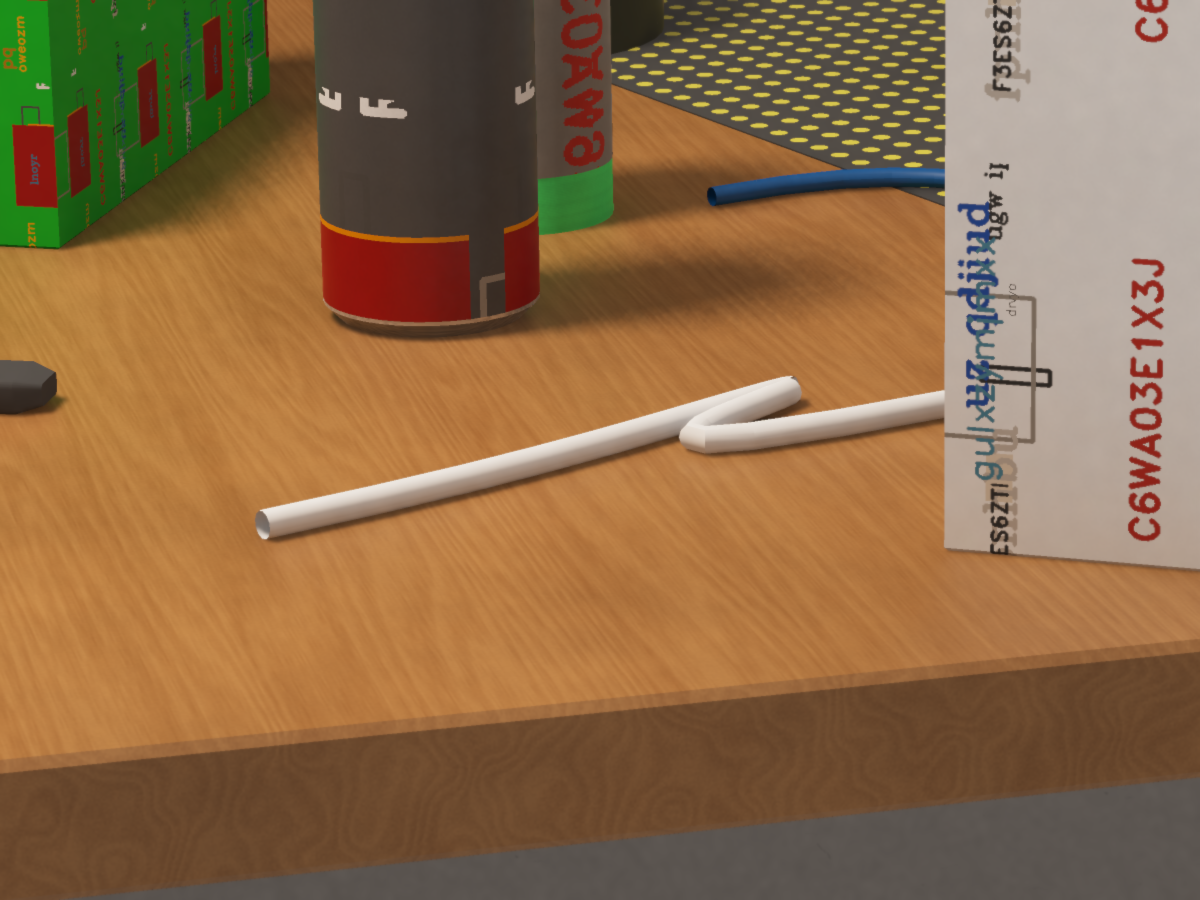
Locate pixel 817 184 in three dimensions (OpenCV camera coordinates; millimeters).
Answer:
(58, -70, 1372)

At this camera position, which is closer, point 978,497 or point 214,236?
point 978,497

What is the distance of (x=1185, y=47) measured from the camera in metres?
1.039

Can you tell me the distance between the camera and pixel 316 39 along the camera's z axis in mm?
1243

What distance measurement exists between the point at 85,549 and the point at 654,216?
0.296 meters

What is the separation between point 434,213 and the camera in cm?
123.6

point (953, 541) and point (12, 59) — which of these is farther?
point (12, 59)

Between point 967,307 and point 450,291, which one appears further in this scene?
point 450,291

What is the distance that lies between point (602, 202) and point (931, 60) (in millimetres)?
202

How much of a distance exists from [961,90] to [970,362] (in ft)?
0.189

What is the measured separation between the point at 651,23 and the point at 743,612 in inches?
20.55

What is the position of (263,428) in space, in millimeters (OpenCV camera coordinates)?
(-77, -5, 1180)

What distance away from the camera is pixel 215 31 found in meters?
1.442

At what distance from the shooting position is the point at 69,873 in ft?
3.236

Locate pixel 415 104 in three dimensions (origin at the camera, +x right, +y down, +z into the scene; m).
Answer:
(-0.044, -0.082, 1.228)

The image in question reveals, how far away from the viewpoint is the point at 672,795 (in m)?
1.012

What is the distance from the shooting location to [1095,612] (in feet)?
3.439

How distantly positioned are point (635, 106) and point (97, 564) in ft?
1.374

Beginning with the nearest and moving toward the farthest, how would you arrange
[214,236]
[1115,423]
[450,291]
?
1. [1115,423]
2. [450,291]
3. [214,236]

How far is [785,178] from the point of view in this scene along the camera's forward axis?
4.494 ft

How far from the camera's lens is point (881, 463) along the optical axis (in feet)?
3.761

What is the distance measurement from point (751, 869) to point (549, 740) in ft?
7.534

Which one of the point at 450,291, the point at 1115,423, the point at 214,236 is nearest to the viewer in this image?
the point at 1115,423
